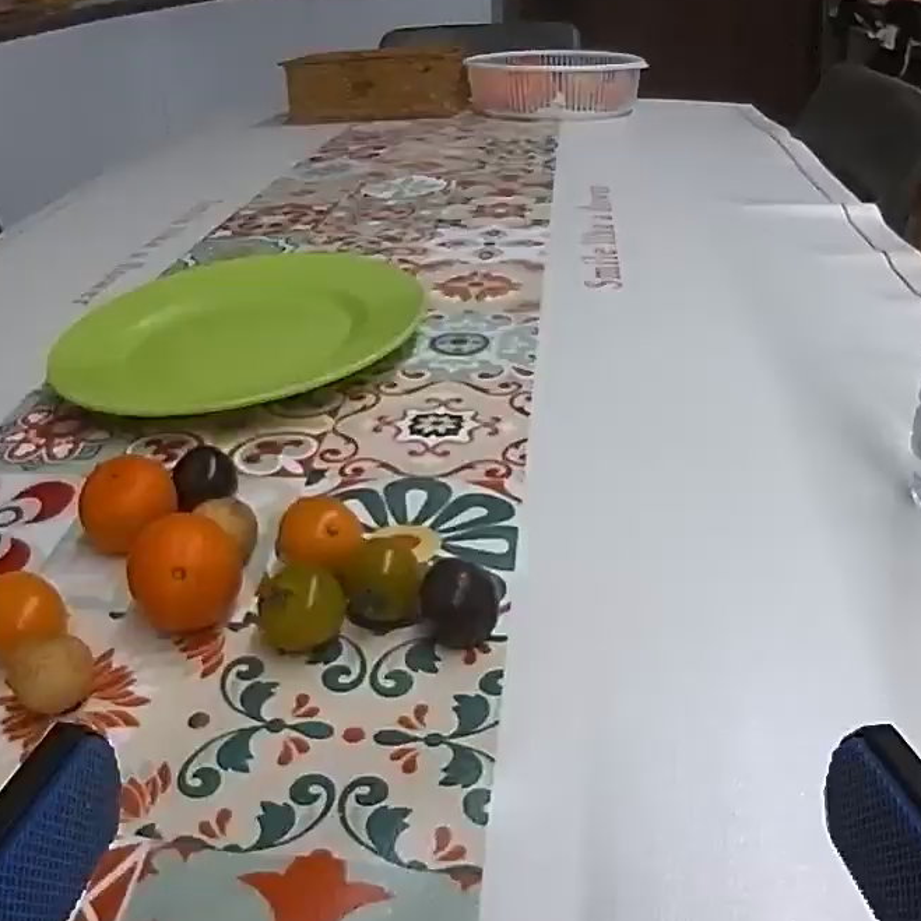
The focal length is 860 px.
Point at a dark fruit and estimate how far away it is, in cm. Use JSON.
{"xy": [457, 591], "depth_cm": 27.3}
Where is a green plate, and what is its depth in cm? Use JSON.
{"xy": [263, 326], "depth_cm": 50.3}
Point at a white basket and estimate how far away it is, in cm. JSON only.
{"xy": [589, 87], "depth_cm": 110.0}
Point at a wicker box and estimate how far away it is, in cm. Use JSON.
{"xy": [333, 87], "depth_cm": 115.5}
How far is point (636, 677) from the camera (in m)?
0.26
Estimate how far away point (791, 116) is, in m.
2.37
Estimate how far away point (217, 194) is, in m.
0.83
